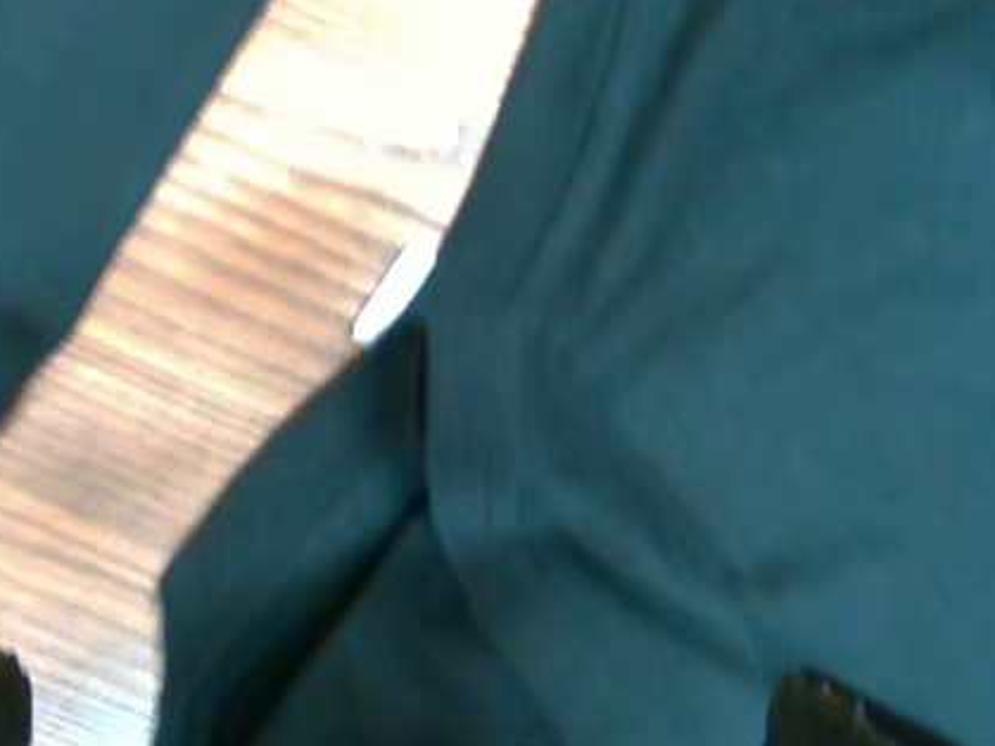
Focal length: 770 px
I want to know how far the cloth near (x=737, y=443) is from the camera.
Approximately 7.3 inches.
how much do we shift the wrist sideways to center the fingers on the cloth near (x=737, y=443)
Right by 3.2 inches.
